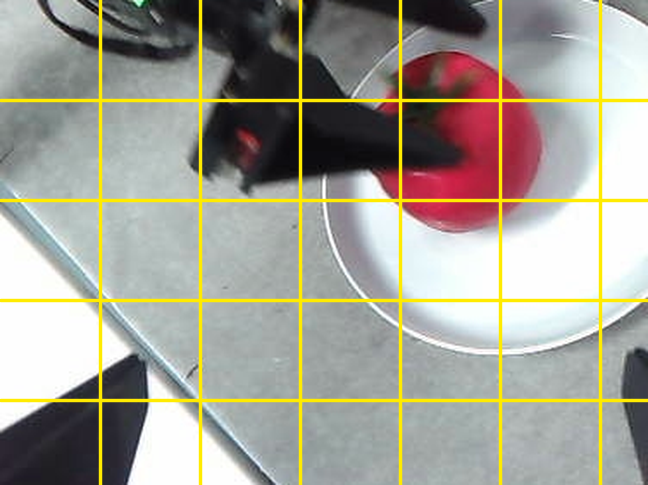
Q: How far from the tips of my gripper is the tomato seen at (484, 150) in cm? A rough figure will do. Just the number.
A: 21
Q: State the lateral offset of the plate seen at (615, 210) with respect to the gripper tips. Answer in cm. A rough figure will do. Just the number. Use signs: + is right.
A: 10
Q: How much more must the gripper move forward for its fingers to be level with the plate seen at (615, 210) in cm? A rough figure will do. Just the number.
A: 22
